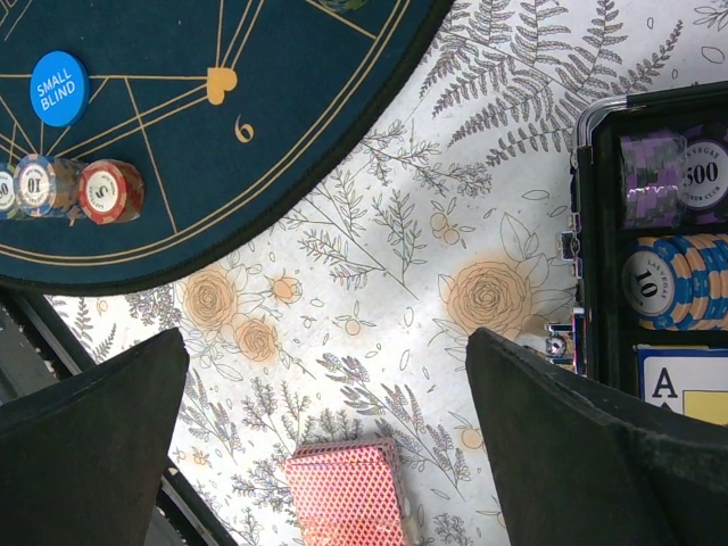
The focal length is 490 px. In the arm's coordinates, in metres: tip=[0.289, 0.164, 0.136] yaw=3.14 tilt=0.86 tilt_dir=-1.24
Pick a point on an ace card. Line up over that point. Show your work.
Ace card: pixel (722, 400)
Where the gripper would land: (413, 294)
Gap right in the picture ≈ 0.134 m
Gap up in the picture ≈ -0.038 m
Picture right, in the arm's axes = (cos(yaw), sin(yaw)) = (cos(3.14), sin(3.14)) = (-1.000, 0.002)
Picture up, in the arm's axes = (-sin(yaw), cos(yaw)) = (-0.002, -1.000)
Move = gap right · picture right + gap up · picture up = 0.134 · (-1.000, 0.002) + (-0.038) · (-0.002, -1.000) = (-0.134, 0.038) m
Goal = tip + move = (0.289, 0.164) + (-0.134, 0.038) = (0.155, 0.202) m
Length of the move = √((-0.134)² + 0.038²) = 0.139 m
Lined up already (within 0.02 m)? 0.139 ≥ 0.02, so no
